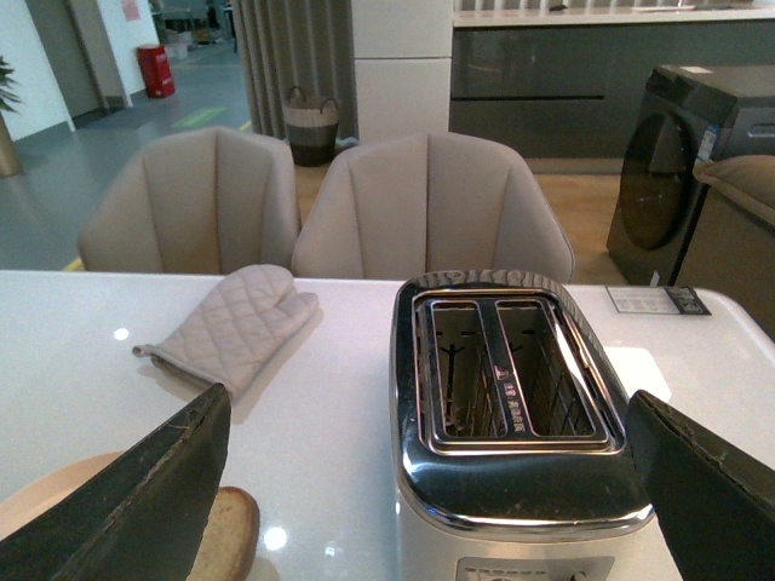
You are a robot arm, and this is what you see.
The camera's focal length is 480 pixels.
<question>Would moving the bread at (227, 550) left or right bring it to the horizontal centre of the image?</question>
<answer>Right.</answer>
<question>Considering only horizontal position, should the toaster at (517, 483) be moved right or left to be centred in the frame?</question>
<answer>Left.</answer>
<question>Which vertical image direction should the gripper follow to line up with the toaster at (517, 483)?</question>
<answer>Down.</answer>
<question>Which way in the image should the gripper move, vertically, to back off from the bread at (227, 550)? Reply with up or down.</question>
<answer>Up.</answer>
